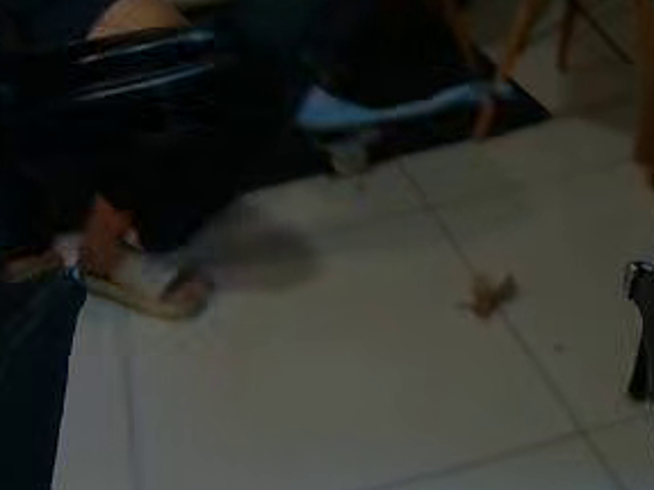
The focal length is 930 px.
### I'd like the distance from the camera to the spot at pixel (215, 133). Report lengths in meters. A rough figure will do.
0.21 m

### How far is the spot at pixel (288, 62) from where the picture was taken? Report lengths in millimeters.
206 mm

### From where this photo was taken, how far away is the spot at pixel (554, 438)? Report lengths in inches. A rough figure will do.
43 in

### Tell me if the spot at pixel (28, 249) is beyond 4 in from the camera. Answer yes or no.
yes

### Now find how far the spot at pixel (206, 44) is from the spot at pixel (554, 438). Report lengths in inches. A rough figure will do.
38 in

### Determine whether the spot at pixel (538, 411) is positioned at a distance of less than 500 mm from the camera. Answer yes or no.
no

